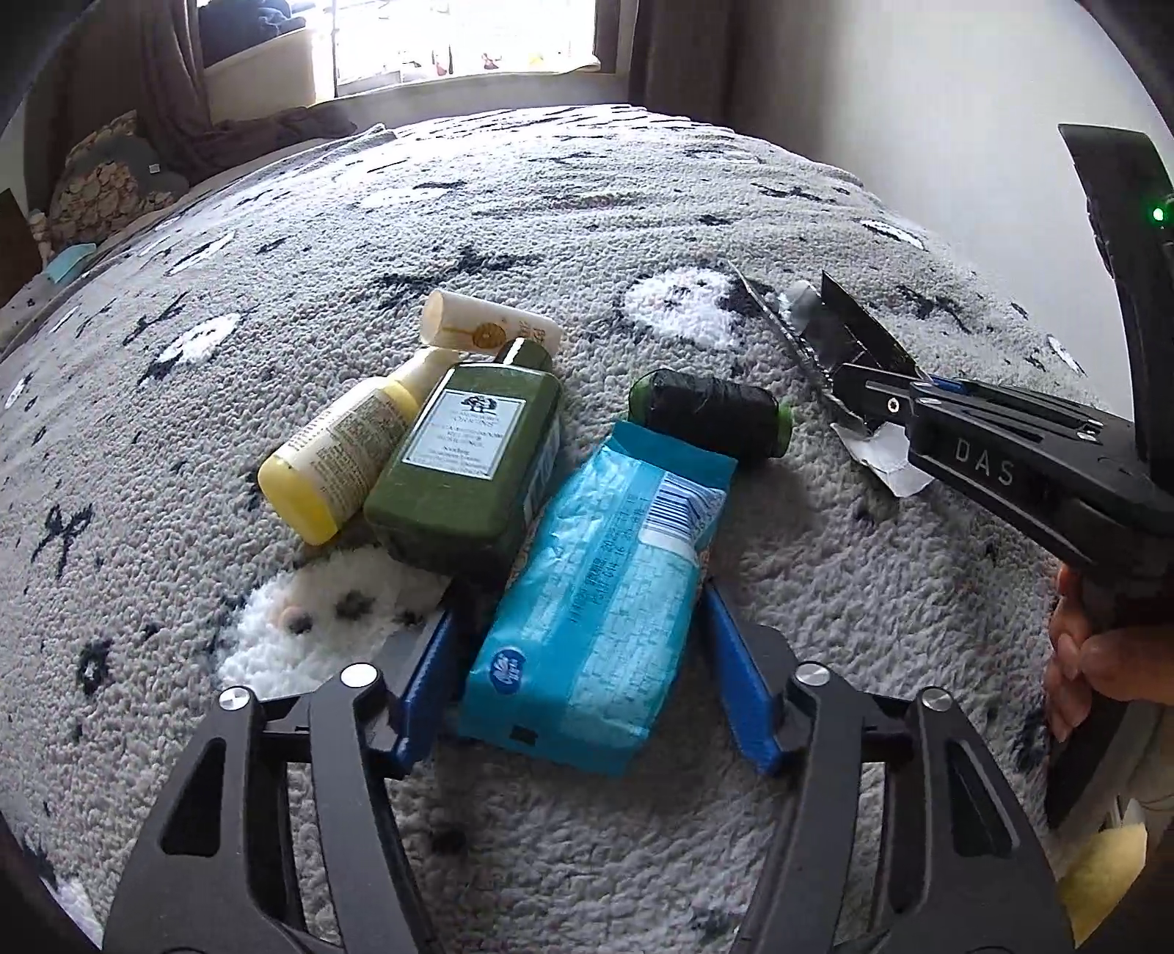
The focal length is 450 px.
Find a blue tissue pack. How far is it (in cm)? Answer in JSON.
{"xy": [577, 664], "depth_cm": 8.9}
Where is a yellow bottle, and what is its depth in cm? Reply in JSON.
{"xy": [323, 472], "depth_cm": 10.9}
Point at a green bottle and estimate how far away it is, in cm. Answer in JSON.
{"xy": [458, 494], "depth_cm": 10.7}
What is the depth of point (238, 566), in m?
0.114
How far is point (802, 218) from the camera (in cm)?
32.3
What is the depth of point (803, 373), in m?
0.179
